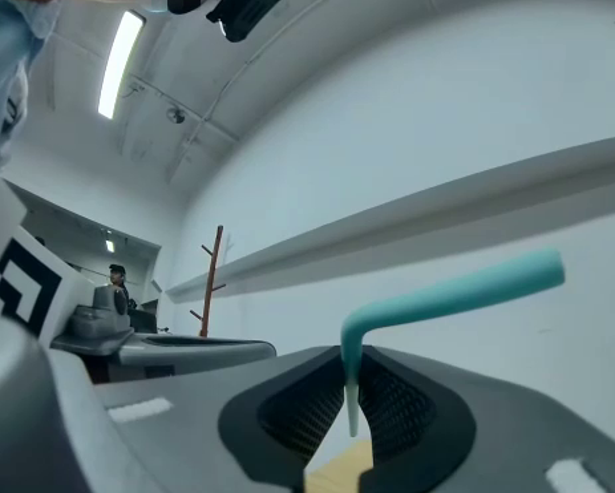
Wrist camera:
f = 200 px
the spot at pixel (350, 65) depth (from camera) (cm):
105.4
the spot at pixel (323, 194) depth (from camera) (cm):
74.4
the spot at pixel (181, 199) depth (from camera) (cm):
316.6
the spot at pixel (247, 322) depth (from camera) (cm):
112.2
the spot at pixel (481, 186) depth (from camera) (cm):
40.3
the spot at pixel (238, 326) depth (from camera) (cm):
118.7
